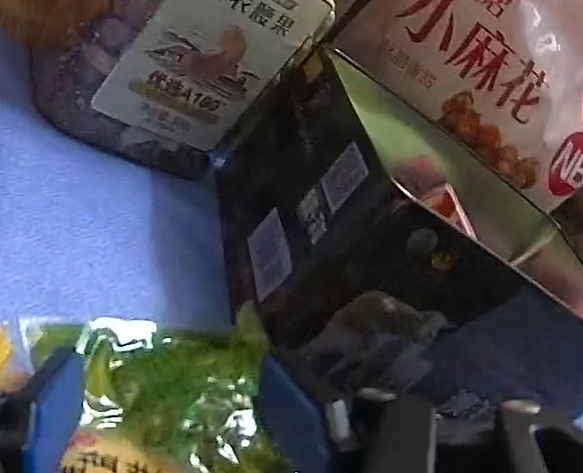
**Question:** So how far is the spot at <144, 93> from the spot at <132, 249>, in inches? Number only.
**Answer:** 2.6

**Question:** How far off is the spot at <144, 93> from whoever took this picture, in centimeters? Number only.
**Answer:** 25.3

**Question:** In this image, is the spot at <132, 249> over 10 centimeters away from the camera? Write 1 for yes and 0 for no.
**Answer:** 1

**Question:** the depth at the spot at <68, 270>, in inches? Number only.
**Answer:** 7.7

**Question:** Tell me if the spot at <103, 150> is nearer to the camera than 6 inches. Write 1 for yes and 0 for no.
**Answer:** 0

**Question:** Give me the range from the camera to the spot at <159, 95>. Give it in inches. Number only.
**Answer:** 10.1

